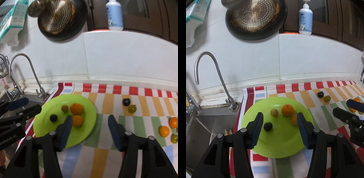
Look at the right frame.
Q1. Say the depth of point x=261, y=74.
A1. approximately 0.369 metres

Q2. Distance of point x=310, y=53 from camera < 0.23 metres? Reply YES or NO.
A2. NO

